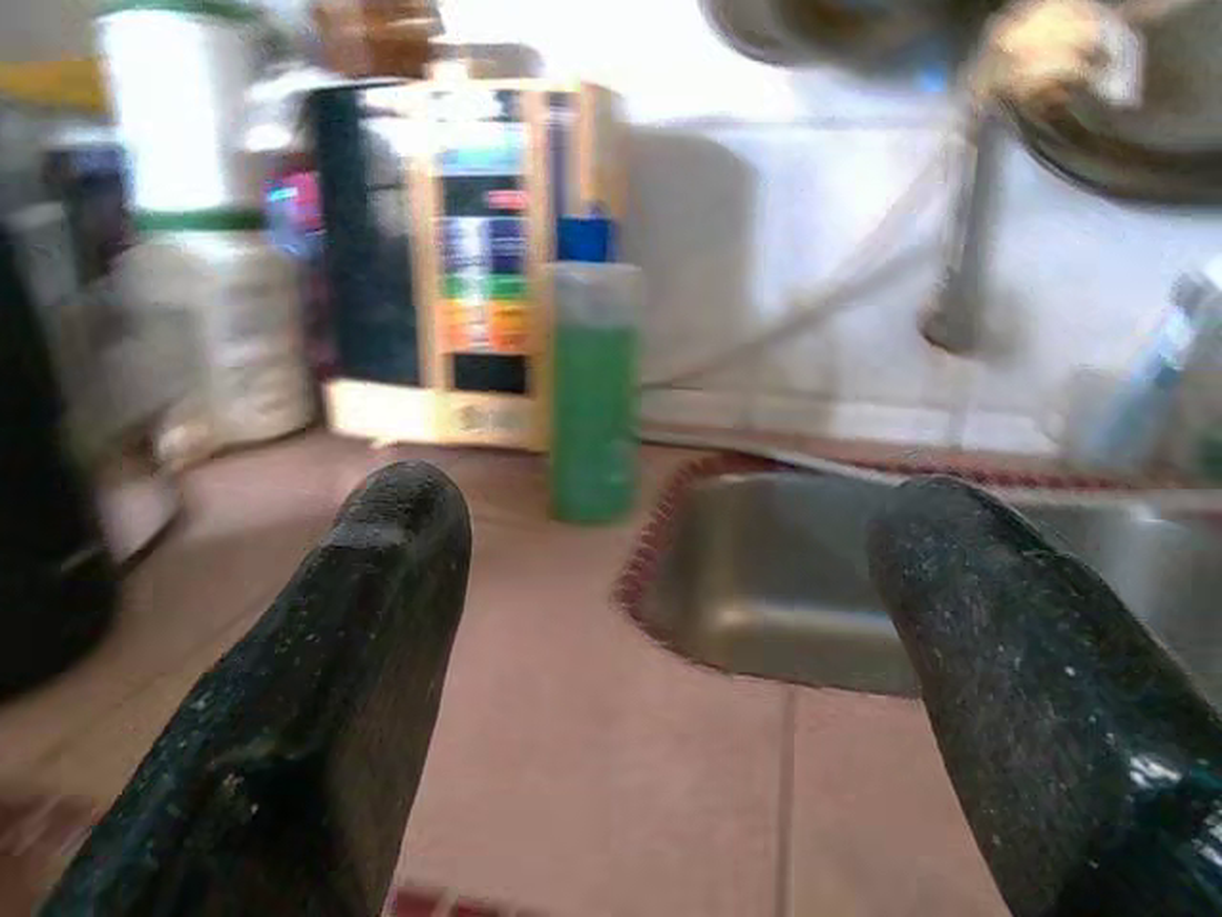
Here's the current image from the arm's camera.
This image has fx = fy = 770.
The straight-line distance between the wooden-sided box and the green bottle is 6.0 inches.
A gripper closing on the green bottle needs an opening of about 2.0 inches.
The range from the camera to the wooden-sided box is 21.8 inches.
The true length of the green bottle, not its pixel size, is 7.6 inches.
